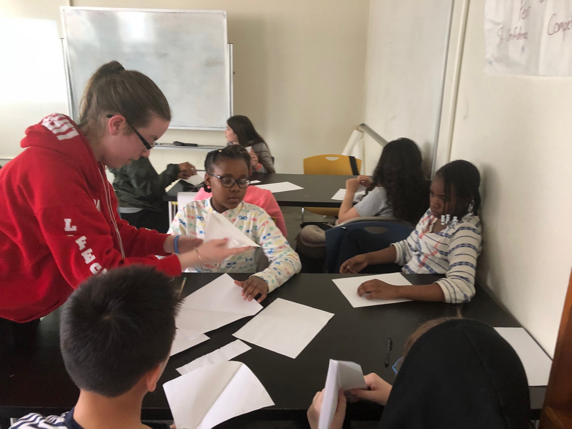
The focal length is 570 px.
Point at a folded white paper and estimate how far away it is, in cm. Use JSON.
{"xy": [284, 326], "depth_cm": 145.2}
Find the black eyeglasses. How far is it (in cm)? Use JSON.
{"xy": [138, 135], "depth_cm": 143.5}
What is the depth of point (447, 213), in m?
1.80
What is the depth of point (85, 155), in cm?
137.9
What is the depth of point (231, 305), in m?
1.53
